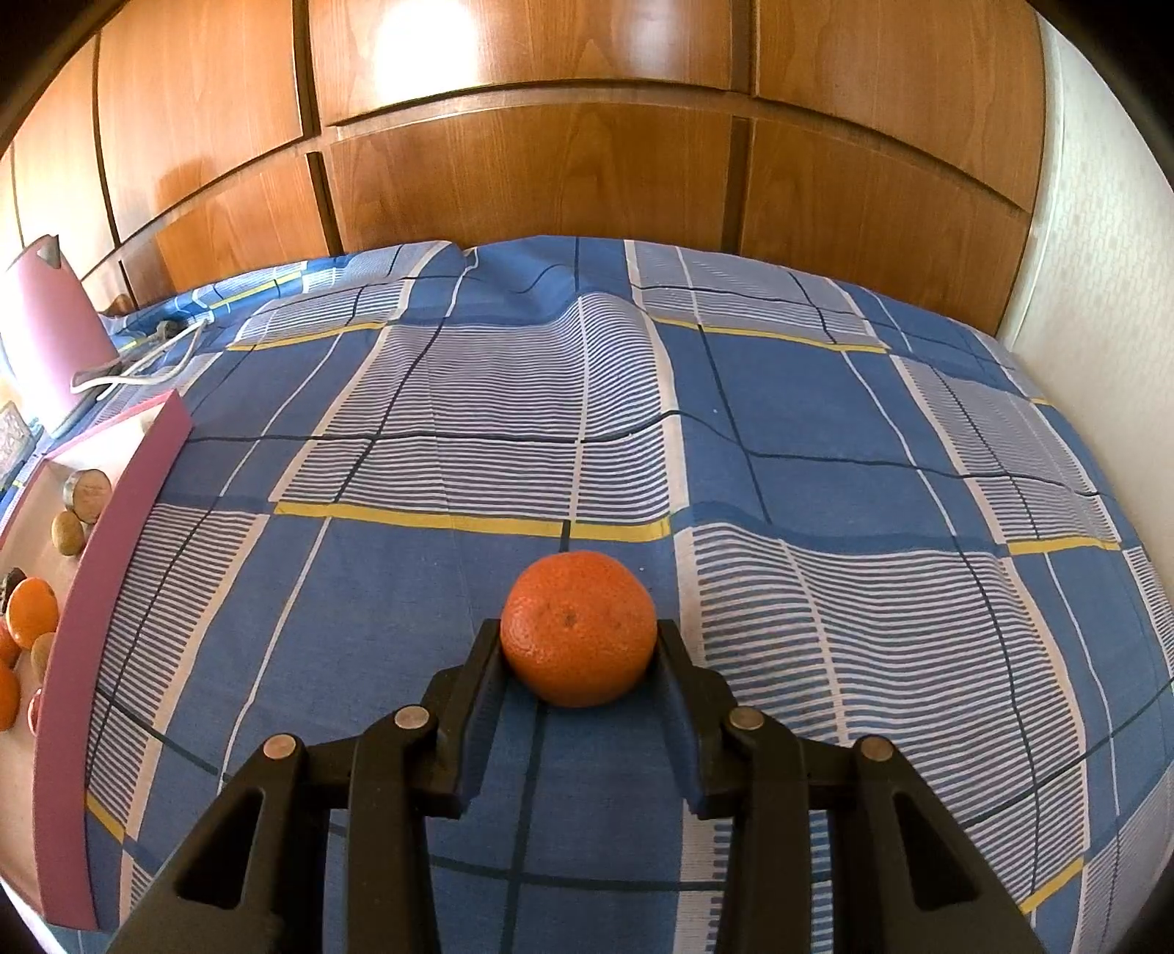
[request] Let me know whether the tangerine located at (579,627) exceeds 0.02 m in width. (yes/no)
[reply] yes
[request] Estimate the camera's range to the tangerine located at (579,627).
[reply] The camera is 3.8 in from the tangerine located at (579,627).
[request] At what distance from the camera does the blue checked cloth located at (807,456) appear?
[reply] About 7.0 in.
